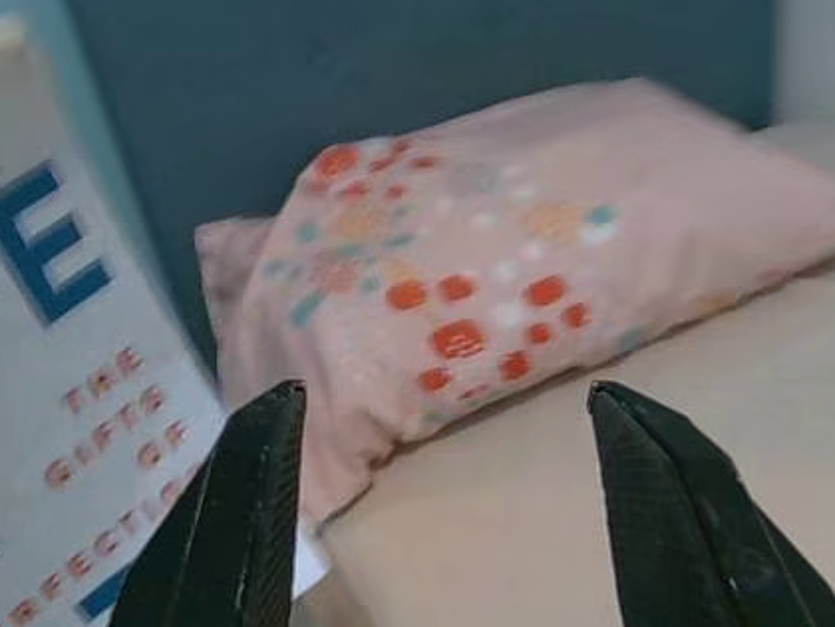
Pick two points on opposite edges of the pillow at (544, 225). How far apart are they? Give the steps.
True span ~ 58.7 cm
Edge pixels: (226, 383), (739, 129)
Apparent span = sqrt((739 - 226)**2 + (383 - 129)**2) = 572 px
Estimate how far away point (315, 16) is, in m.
0.865
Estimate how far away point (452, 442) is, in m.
0.711
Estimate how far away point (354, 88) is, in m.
0.905
